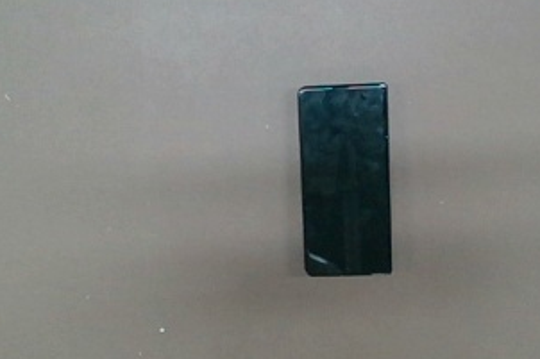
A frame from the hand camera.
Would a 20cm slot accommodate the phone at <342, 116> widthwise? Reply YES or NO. YES.
